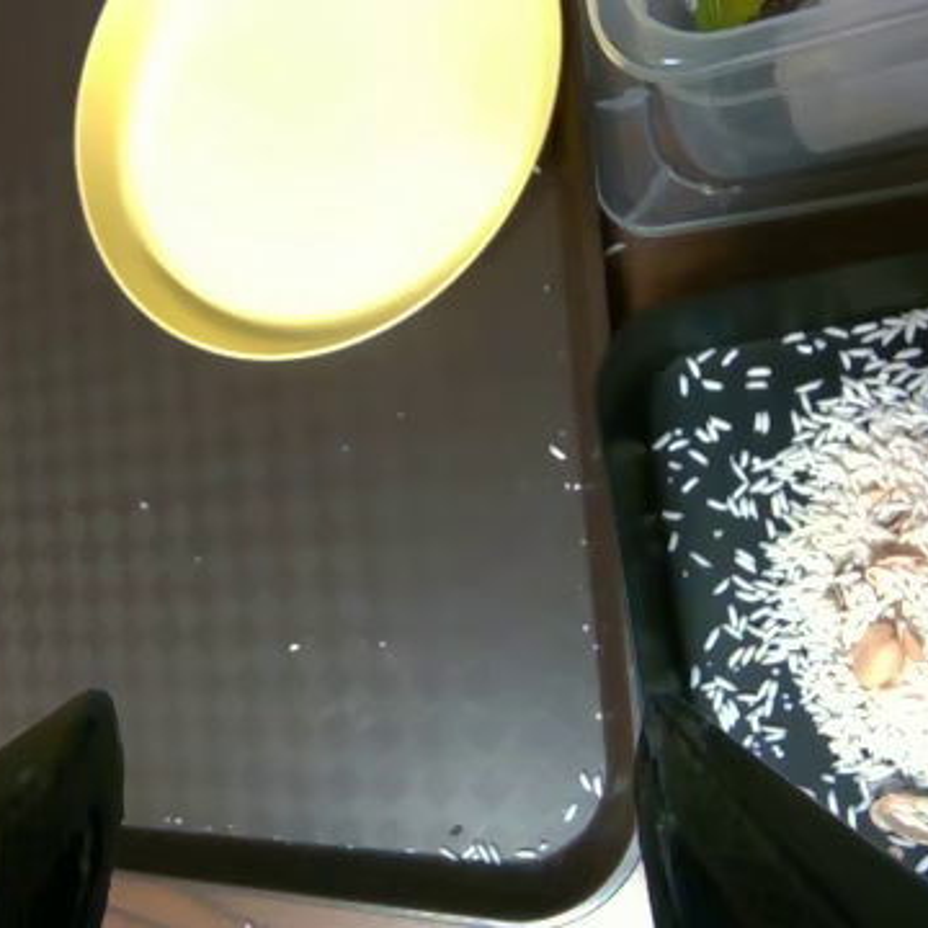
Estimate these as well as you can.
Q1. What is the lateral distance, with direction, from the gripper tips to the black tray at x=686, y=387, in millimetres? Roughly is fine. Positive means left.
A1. -93

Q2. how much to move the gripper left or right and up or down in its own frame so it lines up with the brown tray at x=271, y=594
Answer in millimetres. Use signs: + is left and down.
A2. 36, 99

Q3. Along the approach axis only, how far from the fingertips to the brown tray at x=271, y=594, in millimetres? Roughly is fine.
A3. 184

